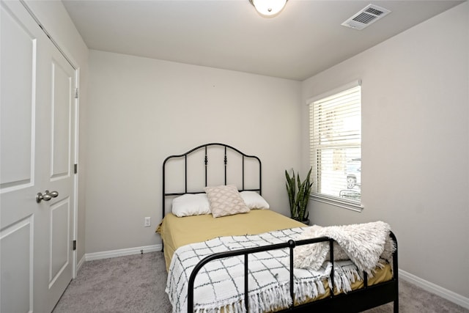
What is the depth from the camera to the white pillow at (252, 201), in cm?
303.1
